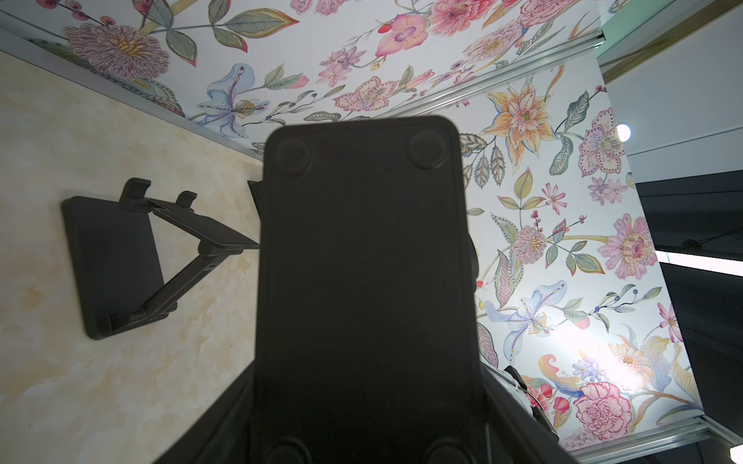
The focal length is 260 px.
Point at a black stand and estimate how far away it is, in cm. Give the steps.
Position in the image: (125, 295)
Endpoints: (137, 178), (176, 300)
Apparent size = √((176 − 137)² + (300 − 178)²) = 128 px
Real size ≈ 10.5 cm
Depth = focal length × real size / apparent size = 260 × 10.5 / 128 = 21.3 cm
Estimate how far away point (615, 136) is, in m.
0.721
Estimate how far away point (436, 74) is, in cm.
61.8
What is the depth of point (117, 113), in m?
0.292
